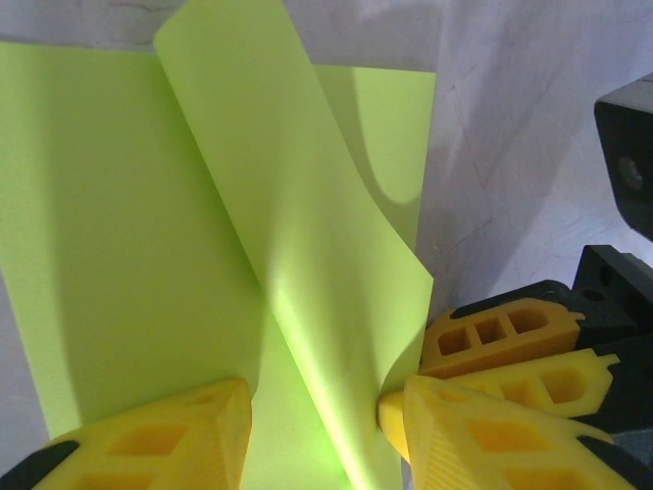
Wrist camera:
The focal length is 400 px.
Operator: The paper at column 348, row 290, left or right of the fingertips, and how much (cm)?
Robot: right by 0.5 cm
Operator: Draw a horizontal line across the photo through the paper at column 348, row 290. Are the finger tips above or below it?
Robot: below
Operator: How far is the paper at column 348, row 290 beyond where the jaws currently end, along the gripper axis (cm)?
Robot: 0.9 cm
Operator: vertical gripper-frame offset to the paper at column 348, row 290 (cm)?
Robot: up by 2.4 cm
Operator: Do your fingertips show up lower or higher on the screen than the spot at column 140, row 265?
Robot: lower
